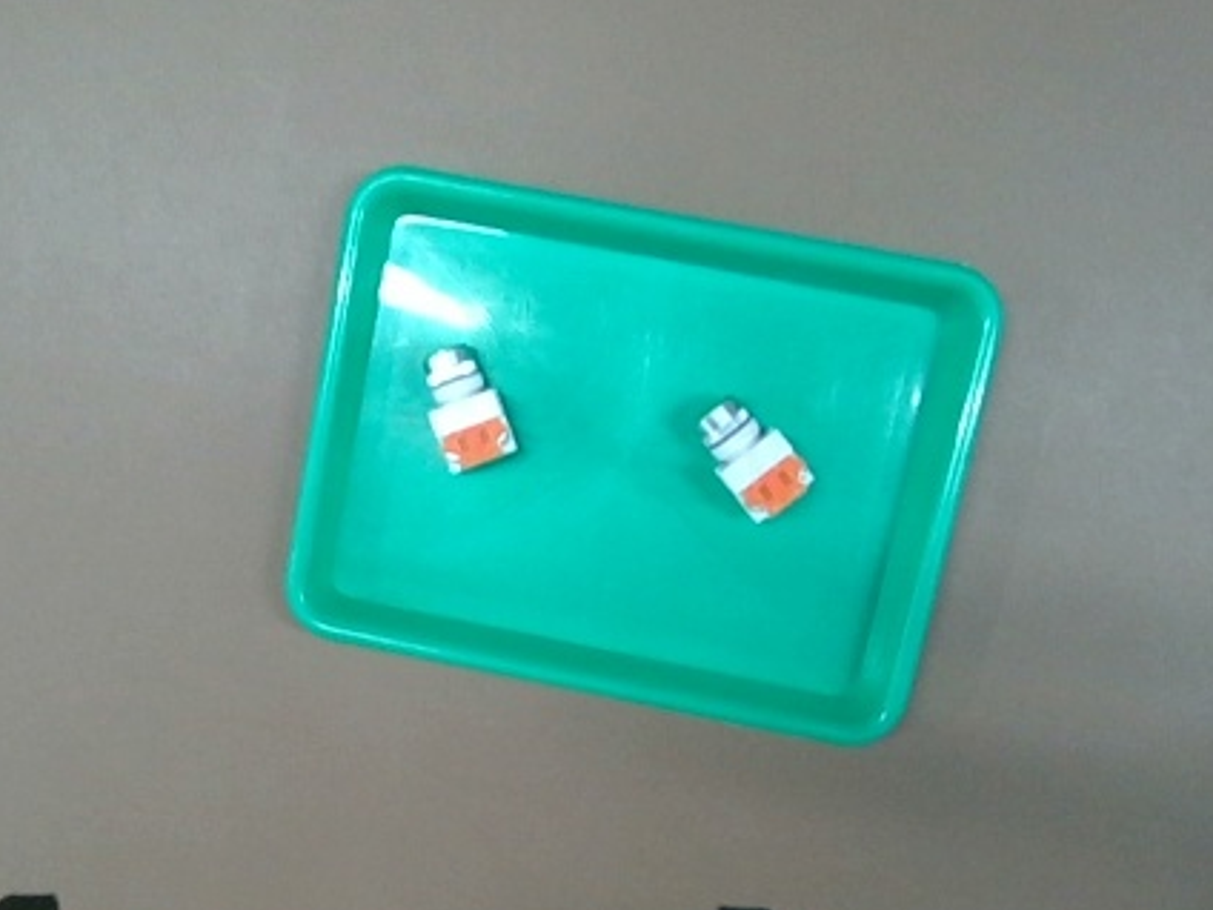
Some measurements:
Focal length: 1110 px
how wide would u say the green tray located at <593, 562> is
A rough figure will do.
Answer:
I'd estimate 0.34m.
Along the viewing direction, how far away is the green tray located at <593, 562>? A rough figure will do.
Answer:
Somewhere near 0.61m.
